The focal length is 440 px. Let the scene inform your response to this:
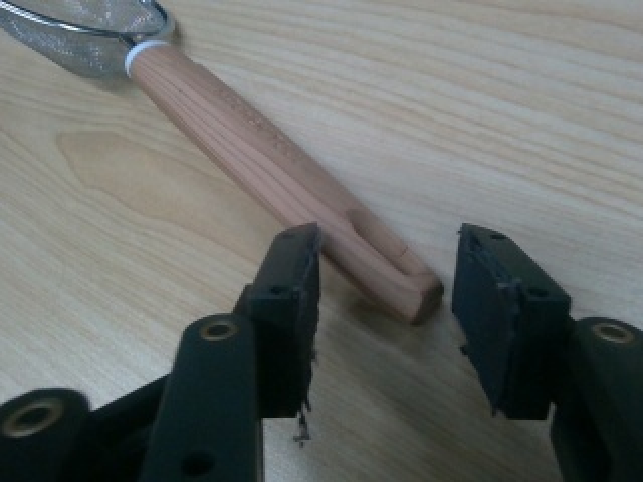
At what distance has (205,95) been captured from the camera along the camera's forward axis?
5.44 inches

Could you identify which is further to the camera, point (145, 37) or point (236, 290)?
point (145, 37)

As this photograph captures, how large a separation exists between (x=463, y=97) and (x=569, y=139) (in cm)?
3.5

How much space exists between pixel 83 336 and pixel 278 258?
0.269ft

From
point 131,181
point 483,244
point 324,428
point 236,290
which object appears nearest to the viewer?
point 483,244

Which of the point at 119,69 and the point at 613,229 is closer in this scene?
the point at 613,229

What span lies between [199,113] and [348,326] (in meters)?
0.080

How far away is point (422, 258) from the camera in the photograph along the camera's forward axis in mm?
117

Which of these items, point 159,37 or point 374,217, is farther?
point 159,37

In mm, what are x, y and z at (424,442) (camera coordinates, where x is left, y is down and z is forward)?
(-24, 46, 98)

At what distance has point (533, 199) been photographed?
0.117 metres

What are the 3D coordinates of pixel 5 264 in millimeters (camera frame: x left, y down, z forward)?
(107, 8, 152)

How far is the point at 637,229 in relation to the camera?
0.350ft

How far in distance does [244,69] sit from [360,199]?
0.078 meters

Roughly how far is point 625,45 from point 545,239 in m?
0.076

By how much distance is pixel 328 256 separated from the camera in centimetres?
11.0

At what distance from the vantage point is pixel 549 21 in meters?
0.145

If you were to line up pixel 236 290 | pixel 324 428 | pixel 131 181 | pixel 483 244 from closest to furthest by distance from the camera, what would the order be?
pixel 483 244
pixel 324 428
pixel 236 290
pixel 131 181

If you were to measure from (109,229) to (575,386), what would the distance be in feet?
0.458

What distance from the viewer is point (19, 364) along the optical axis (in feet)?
0.436

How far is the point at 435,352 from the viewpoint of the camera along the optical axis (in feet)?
0.350

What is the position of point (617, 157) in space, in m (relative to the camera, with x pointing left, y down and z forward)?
(-0.083, -0.023, 0.117)

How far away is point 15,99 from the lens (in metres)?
0.195
